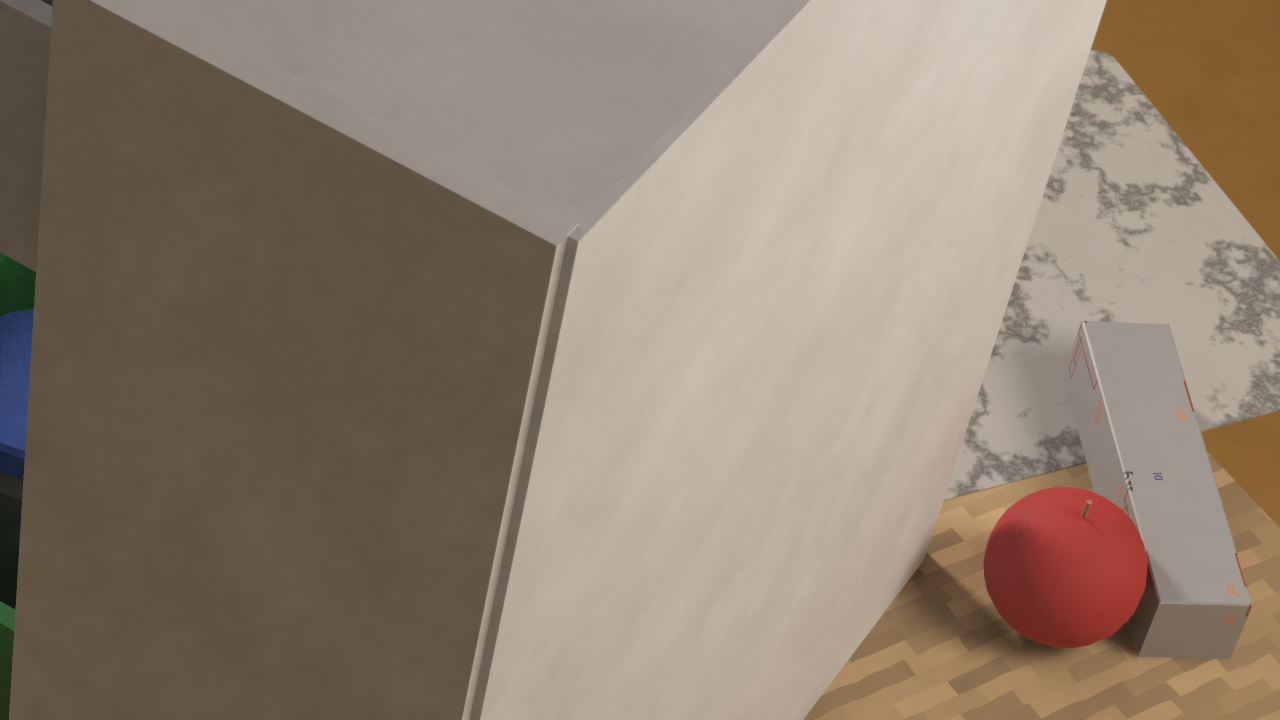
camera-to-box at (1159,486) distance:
1.69 m
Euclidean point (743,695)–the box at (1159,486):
0.32 m
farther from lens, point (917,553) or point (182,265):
point (917,553)
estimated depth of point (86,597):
1.18 m
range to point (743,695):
1.46 m
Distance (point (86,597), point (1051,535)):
0.58 m
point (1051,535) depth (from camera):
1.62 m
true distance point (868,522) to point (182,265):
0.53 m
